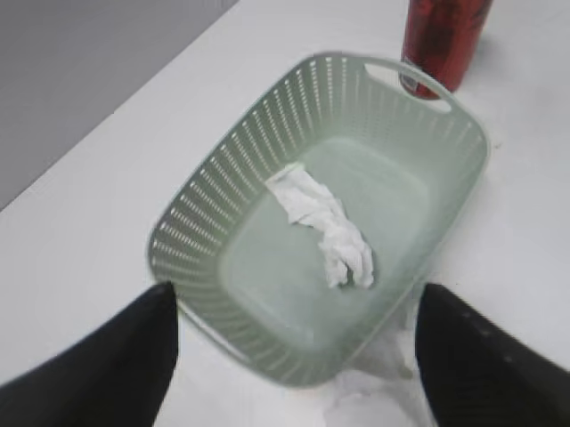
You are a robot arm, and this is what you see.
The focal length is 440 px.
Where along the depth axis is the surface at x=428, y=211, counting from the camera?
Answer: 38.4 cm.
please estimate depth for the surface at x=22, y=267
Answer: 40.5 cm.
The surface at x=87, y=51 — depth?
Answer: 41.6 cm.
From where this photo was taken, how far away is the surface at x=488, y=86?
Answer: 43.3 cm.
